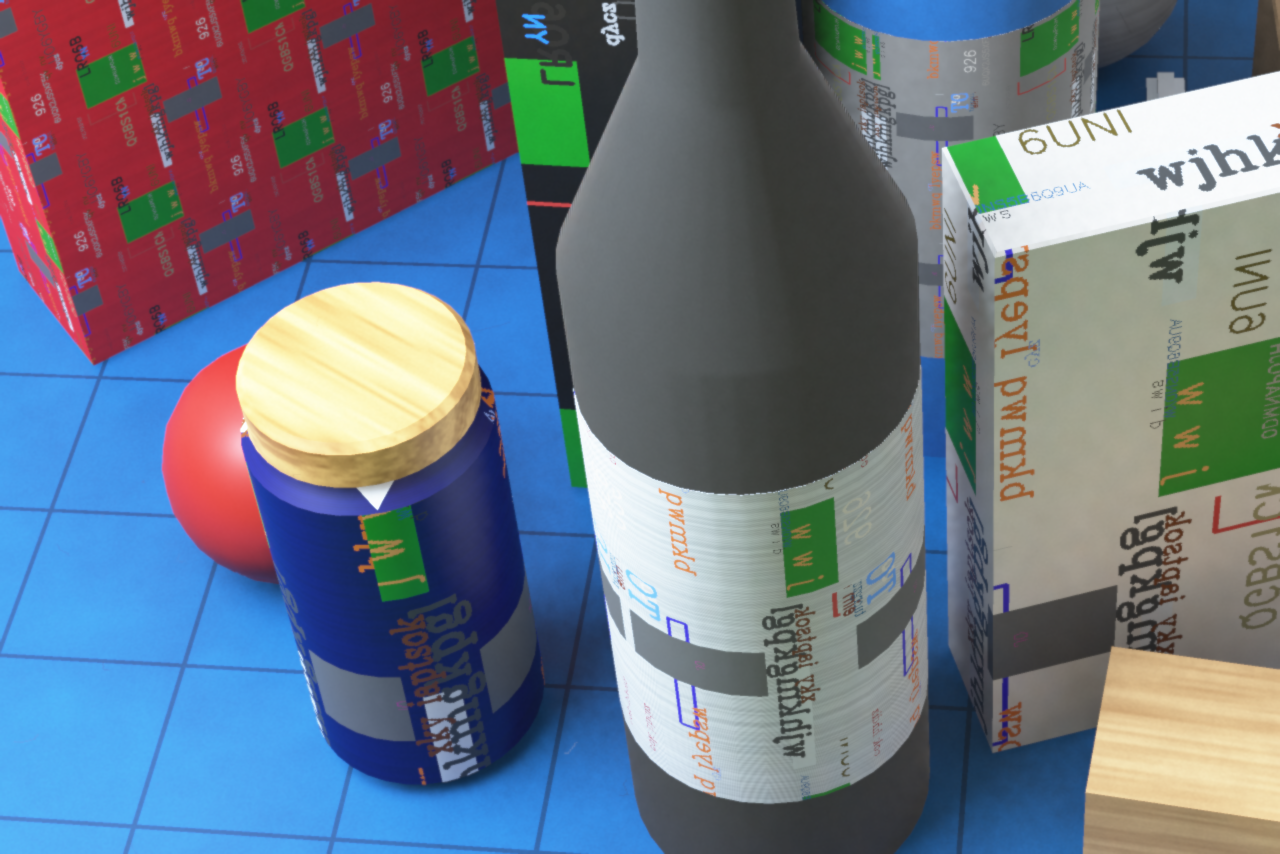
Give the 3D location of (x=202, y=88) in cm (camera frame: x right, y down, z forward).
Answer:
(-12.5, -9.7, 81.7)

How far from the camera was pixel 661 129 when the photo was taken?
0.56 meters

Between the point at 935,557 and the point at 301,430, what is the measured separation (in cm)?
20.6

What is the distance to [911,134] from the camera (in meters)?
0.72

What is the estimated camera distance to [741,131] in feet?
1.81

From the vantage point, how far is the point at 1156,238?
24.02 inches

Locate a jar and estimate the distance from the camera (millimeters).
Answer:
[392,530], 661 millimeters

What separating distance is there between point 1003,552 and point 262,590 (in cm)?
22.4

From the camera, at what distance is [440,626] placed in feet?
2.26

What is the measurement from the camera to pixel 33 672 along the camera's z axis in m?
0.78

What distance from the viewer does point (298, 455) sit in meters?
0.65

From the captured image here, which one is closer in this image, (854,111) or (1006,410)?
(1006,410)

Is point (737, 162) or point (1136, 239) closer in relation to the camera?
point (737, 162)

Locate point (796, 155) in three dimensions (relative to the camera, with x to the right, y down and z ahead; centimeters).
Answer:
(3.1, -5.3, 55.7)

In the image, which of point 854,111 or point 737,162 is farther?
point 854,111

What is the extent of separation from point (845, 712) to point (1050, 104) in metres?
0.17

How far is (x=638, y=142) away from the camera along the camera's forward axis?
56.1cm

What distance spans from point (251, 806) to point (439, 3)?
25.4cm
